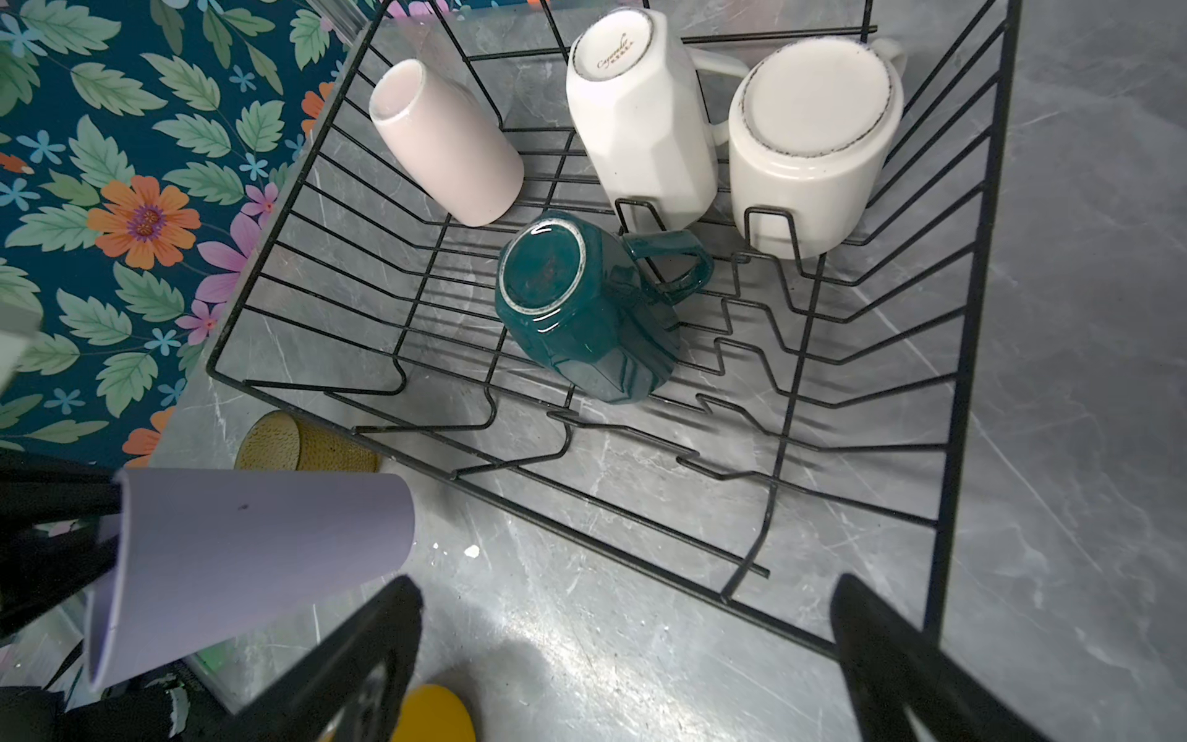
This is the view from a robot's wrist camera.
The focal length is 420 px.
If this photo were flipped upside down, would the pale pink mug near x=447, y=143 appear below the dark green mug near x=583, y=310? yes
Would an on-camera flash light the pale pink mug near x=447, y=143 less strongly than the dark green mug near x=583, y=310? yes
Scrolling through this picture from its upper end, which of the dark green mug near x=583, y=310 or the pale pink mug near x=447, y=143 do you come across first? the pale pink mug
